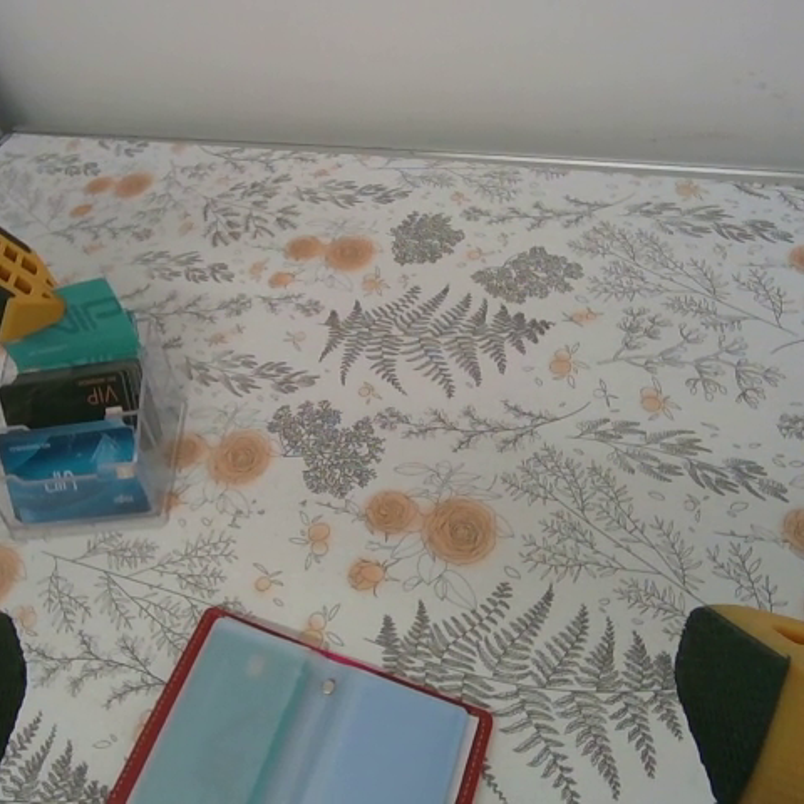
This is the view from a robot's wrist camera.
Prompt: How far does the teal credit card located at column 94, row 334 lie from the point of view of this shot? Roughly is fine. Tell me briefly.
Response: 41 cm from the camera.

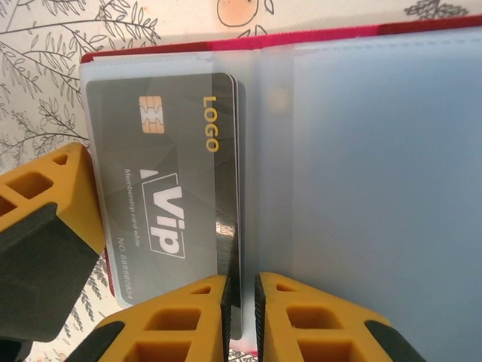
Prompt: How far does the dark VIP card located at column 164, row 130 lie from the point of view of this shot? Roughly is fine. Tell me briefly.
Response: 9 cm from the camera.

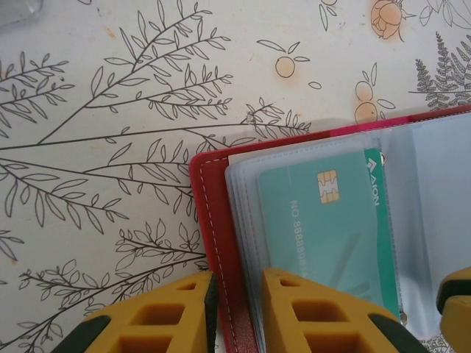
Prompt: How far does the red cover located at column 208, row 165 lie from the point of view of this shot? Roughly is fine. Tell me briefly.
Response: 10 cm from the camera.

